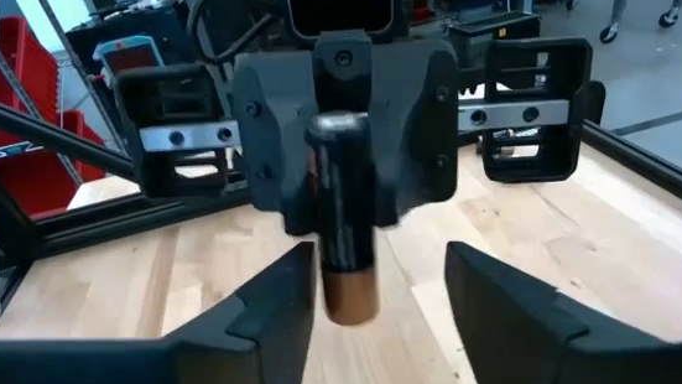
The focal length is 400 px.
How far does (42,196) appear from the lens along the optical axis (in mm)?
1396

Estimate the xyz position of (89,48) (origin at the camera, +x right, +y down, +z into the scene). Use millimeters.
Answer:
(-1407, -801, 2222)

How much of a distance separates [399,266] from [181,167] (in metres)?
0.267

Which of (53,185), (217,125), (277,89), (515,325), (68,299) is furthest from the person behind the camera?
(53,185)

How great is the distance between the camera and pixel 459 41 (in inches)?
89.72

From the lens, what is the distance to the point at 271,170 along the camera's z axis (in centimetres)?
14.8

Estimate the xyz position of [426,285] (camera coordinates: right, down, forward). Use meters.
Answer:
(0.080, 0.087, 0.374)

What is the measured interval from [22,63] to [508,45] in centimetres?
156.2

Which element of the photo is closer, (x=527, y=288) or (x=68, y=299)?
(x=527, y=288)

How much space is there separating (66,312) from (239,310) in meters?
0.462

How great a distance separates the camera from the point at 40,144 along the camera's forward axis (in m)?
0.433

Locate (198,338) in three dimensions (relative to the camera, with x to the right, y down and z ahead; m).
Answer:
(-0.020, 0.021, 0.058)

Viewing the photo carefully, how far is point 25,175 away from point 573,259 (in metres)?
1.632

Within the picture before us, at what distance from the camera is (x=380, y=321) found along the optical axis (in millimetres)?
350

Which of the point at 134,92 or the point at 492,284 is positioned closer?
the point at 492,284

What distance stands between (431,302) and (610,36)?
3666mm

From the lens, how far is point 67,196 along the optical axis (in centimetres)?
141.0

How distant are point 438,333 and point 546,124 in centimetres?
22.8

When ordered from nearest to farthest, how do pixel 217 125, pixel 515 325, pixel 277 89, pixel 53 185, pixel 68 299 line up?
pixel 515 325 → pixel 277 89 → pixel 217 125 → pixel 68 299 → pixel 53 185

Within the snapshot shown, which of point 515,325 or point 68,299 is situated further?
point 68,299

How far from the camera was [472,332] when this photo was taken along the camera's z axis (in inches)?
3.49

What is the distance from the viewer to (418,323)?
0.342 metres

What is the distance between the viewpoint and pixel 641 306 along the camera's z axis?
1.045ft
